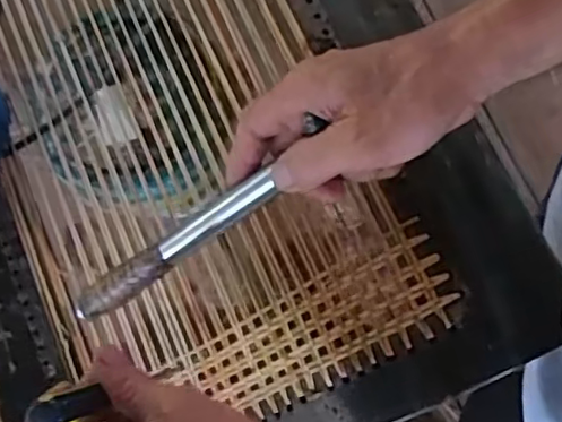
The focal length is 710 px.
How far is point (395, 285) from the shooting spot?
43.3 centimetres

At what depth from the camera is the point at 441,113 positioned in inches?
13.59

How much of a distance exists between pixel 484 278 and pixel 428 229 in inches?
1.73

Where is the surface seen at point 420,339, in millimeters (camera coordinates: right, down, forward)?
(83, 76, 423)

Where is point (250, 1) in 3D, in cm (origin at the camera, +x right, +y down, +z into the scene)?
(-2.1, -14.5, 48.7)

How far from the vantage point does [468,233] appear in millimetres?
429

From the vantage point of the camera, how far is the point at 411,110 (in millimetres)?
343

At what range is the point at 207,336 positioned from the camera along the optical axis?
1.672 feet

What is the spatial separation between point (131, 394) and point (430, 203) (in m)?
0.206

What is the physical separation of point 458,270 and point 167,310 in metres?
0.214

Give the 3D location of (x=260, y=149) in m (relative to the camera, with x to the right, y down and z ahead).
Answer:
(-0.011, -0.036, 0.412)

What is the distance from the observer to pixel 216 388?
50.7 cm

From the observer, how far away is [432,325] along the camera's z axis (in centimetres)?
42.1

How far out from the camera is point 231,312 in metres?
0.499

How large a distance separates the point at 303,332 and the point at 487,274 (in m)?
0.124

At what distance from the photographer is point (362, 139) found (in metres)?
0.346
